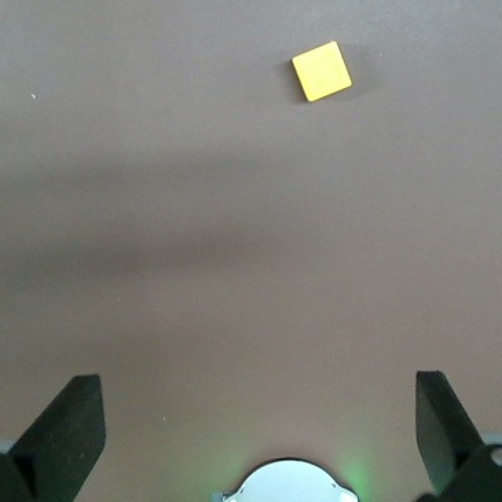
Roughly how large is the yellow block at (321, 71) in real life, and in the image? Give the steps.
Physical size: about 4.9 cm
Opposite edges: (313, 50), (330, 94)
Size in the image = sqrt((330 - 313)^2 + (94 - 50)^2) = 47 px
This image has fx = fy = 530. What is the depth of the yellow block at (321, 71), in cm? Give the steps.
Distance = focal length * physical size / size in the image = 530 * 4.9 / 47 = 55.3 cm
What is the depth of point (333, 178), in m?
0.636
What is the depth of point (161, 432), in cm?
71.1
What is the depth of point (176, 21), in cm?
59.3
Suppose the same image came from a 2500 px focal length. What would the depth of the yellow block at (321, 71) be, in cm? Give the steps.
Distance = focal length * physical size / size in the image = 2500 * 4.9 / 47 = 260.6 cm
